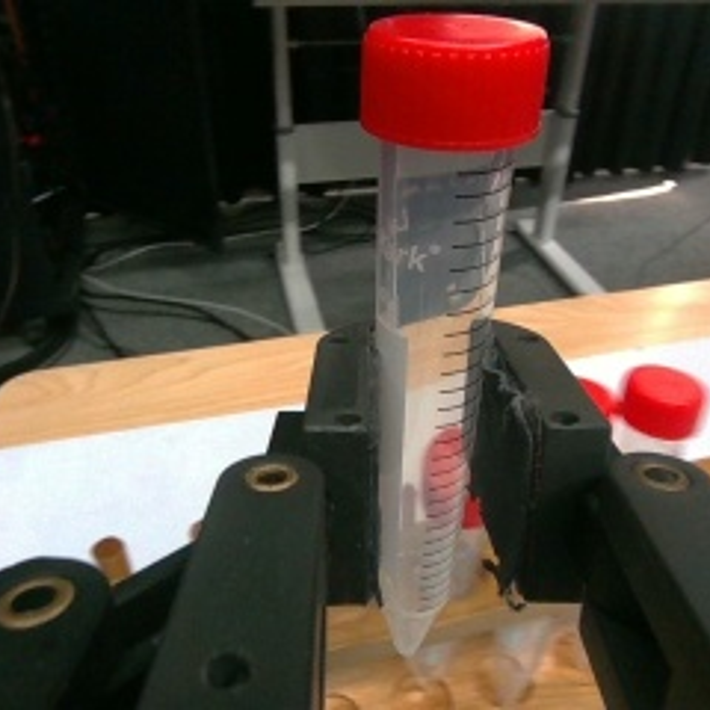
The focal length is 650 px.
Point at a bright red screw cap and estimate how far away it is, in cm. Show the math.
Pixel: (451, 66)
Endpoints: (362, 82), (542, 82)
Size in the image = 542 − 362 = 180 px
Actual size ≈ 1.8 cm
Depth = focal length × actual size / size in the image = 650 × 1.8 / 180 = 6.5 cm
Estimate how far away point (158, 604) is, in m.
0.066
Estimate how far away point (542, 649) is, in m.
0.199
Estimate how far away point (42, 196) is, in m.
1.491
